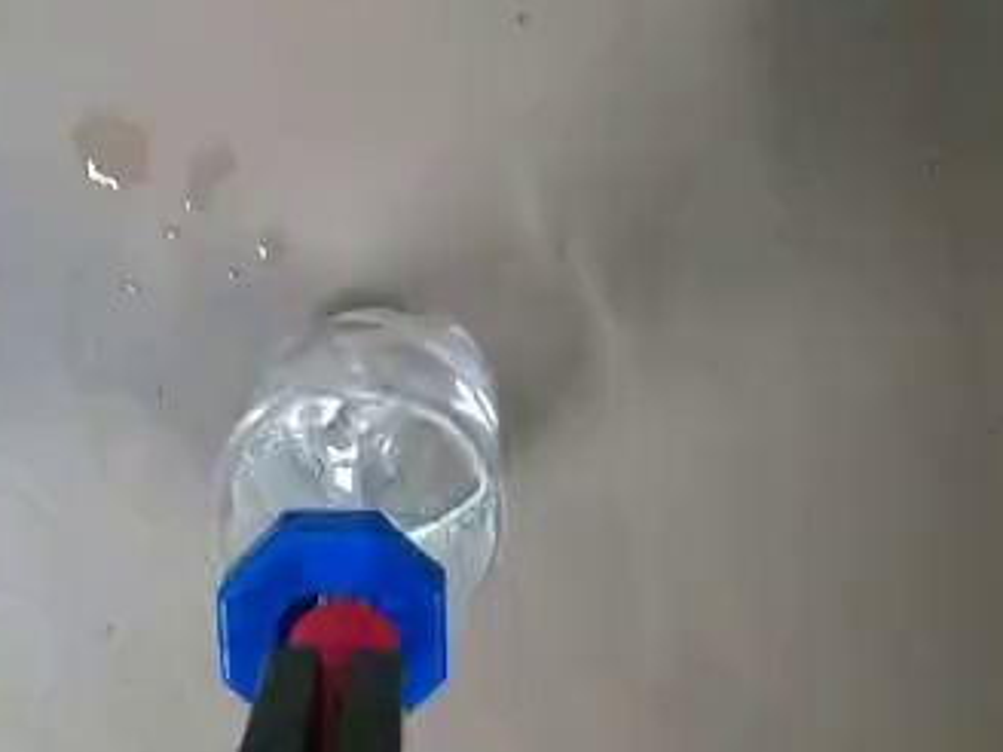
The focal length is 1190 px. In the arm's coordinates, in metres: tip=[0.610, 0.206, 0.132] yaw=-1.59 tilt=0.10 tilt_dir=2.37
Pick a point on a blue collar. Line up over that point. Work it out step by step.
Blue collar: at (325, 585)
Where the gripper would land: (405, 424)
Error right in the picture: about -0.004 m
Error up in the picture: about 0.009 m (as if seen from straight overhead; perspective puts the point's pixel below the landing spot)
Picture right, in the arm's axes = (cos(yaw), sin(yaw)) = (cos(-1.59), sin(-1.59)) = (-0.019, -1.000)
Picture up, in the arm's axes = (-sin(yaw), cos(yaw)) = (1.000, -0.019)
Move = error right * picture right + error up * picture up = -0.004 * (-0.019, -1.000) + 0.009 * (1.000, -0.019) = (0.009, 0.004) m
Target = tip + move = (0.610, 0.206) + (0.009, 0.004) = (0.619, 0.210) m
Distance to move = sqrt(0.009^2 + 0.004^2) = 0.010 m
Lined up already (within 0.02 m)? 0.010 < 0.02, so yes
